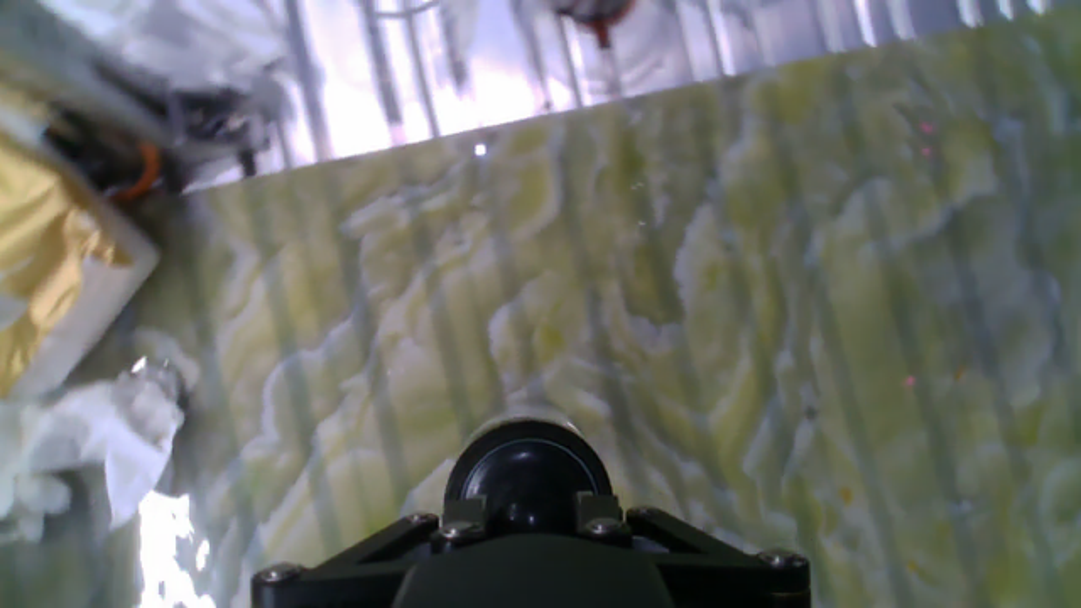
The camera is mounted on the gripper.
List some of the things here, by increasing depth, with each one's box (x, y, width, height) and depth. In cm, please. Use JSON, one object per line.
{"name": "yellow plastic packaging", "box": [0, 133, 157, 264], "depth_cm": 33.7}
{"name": "white plastic bag", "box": [0, 360, 184, 184], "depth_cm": 36.9}

